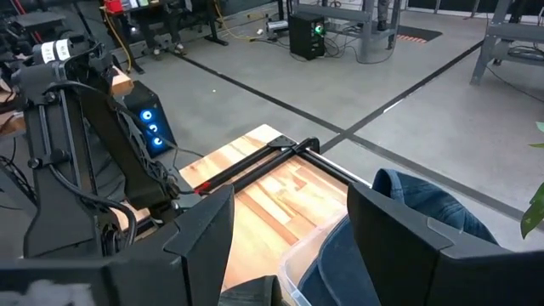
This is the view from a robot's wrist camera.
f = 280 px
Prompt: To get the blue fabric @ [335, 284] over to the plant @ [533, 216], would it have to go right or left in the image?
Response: right

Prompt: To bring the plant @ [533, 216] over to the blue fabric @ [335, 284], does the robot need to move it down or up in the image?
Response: down

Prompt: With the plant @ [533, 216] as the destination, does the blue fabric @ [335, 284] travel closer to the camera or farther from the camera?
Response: closer

